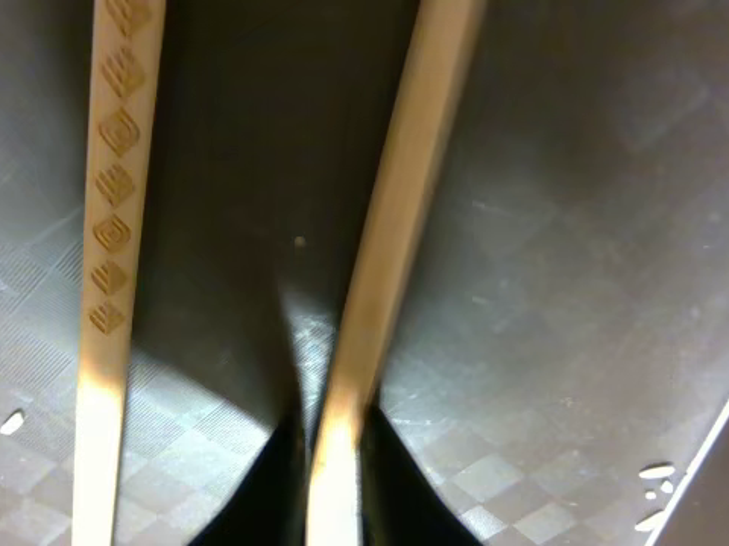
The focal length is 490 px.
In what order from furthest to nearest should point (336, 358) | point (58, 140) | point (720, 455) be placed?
point (720, 455), point (336, 358), point (58, 140)

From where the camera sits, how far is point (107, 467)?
94 millimetres

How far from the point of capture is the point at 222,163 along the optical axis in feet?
0.232

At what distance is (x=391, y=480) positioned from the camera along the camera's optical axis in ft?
0.228

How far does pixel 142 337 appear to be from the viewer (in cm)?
8.3

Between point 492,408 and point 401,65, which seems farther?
point 492,408

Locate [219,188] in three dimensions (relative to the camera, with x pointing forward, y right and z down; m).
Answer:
(0.072, -0.022, -0.013)

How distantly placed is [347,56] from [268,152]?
17 millimetres

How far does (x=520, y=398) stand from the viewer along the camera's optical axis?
102mm

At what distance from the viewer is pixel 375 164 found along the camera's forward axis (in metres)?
0.074

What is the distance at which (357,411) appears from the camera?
92 millimetres

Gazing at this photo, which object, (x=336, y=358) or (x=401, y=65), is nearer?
(x=401, y=65)

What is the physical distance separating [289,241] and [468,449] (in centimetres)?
6.2

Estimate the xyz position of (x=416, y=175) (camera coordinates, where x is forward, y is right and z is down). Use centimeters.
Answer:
(7.4, 0.8, -1.5)

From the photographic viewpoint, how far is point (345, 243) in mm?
80

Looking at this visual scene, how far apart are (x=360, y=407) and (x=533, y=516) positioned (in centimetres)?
6.1

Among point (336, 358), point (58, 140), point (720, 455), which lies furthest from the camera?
point (720, 455)

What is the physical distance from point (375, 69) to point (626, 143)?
4.1cm

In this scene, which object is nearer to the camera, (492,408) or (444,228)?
(444,228)

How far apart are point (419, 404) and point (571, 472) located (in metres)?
0.044

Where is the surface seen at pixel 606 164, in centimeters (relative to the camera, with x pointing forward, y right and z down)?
(8.0, 3.8, -1.7)

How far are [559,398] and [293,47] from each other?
84 millimetres

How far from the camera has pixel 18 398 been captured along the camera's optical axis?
0.085 m
